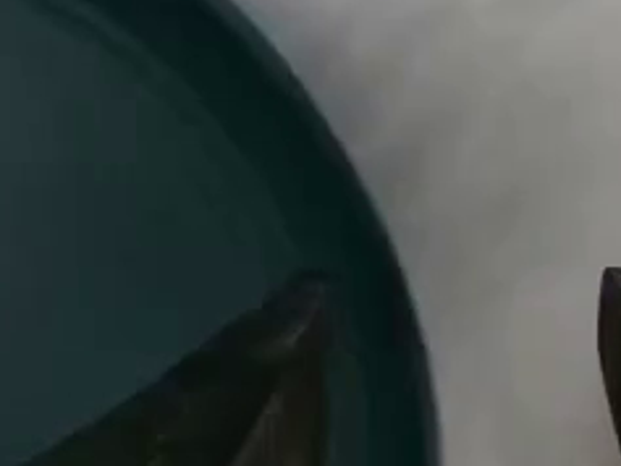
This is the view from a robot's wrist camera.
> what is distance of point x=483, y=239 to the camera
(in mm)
149mm.
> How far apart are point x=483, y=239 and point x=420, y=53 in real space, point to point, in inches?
1.4in.
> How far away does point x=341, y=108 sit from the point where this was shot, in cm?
14.4cm.
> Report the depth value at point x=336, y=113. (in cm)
14.5cm.
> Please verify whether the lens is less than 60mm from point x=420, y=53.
No.
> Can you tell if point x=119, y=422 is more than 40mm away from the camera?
Yes.
